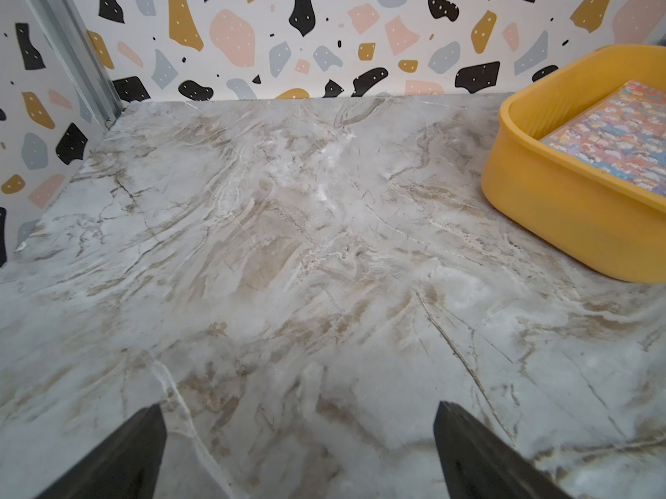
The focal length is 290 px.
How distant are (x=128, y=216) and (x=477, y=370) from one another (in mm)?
289

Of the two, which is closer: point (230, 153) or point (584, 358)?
point (584, 358)

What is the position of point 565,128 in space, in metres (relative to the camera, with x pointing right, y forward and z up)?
(0.192, 0.268, 0.095)

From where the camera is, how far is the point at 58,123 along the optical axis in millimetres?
321

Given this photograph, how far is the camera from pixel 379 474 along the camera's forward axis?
0.457 feet

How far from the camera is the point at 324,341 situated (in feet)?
0.585

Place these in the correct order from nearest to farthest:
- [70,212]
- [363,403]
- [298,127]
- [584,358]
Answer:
[363,403] < [584,358] < [70,212] < [298,127]

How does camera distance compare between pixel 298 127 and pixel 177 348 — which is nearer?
pixel 177 348

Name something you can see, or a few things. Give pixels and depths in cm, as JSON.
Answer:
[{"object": "box", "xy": [568, 222], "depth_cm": 21.3}]

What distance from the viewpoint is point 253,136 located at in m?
0.322

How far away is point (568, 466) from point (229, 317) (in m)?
0.193

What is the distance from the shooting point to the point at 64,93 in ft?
1.084

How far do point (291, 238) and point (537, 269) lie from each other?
0.590 ft

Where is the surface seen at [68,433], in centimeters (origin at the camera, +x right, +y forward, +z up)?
(-14.4, 13.7, -9.3)

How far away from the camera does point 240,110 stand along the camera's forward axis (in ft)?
1.174

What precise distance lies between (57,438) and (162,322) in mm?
74

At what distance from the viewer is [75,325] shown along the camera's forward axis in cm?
17.4

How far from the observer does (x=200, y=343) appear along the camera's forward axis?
172mm
